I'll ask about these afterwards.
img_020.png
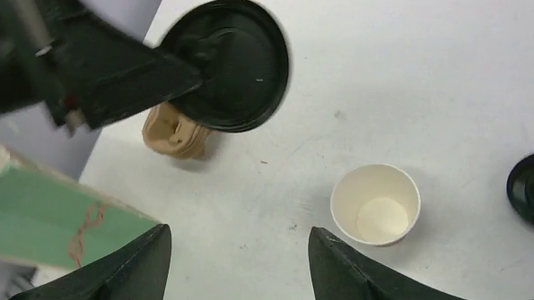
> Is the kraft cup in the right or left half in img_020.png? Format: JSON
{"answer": "right"}
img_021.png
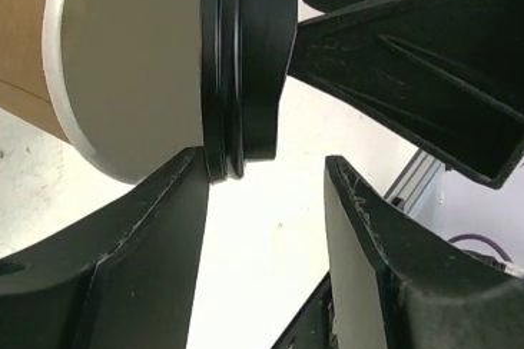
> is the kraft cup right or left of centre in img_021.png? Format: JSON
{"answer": "left"}
